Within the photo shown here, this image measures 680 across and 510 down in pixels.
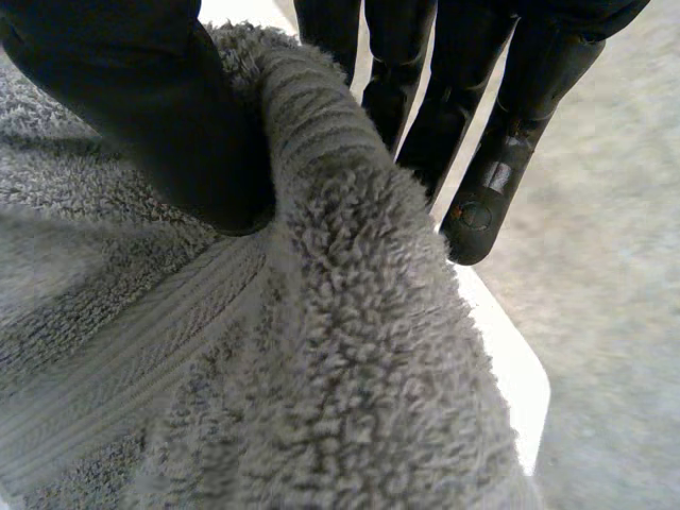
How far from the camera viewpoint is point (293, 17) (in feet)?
2.383

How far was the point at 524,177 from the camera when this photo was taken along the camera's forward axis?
608mm

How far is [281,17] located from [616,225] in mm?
624

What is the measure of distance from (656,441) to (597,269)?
11.12 inches

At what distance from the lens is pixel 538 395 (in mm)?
623

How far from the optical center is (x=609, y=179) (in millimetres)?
552

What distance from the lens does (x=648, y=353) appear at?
23.30 inches

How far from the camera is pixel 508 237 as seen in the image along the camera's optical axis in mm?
647

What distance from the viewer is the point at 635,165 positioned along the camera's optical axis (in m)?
0.532

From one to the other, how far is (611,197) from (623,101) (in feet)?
0.399

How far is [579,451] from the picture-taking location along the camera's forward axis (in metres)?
0.692

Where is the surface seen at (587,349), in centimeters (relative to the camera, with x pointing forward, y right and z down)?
(63.5, 38.3, 14.9)

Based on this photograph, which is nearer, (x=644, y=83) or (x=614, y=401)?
(x=644, y=83)

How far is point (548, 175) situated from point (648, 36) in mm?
190

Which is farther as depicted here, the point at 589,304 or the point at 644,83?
the point at 589,304

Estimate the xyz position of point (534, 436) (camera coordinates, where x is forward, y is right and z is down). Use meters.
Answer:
(0.559, 0.268, 0.249)

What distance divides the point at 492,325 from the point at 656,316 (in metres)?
0.215

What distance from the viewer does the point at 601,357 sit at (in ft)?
2.059

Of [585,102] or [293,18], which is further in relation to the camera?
[293,18]

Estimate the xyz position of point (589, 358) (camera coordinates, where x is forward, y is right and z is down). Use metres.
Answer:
(0.639, 0.389, 0.165)
